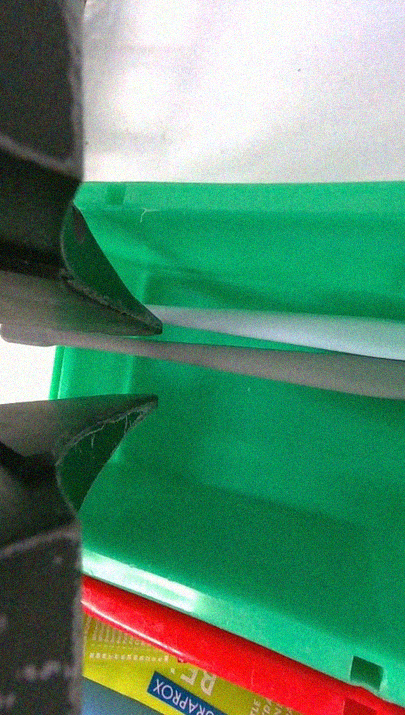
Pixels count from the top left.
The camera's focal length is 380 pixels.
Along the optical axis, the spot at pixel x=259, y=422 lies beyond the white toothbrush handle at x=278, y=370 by three centimetres.
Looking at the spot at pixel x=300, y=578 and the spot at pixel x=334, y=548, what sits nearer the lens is the spot at pixel x=300, y=578.
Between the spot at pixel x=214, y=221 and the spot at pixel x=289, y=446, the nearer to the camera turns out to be the spot at pixel x=214, y=221.
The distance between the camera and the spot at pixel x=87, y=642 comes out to thirteen centimetres.
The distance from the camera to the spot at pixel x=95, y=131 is twenty-two centimetres.
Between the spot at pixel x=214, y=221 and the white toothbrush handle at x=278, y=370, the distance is six centimetres.
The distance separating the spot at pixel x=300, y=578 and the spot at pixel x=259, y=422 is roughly seven centimetres.
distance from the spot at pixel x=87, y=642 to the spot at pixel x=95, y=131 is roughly twenty-five centimetres
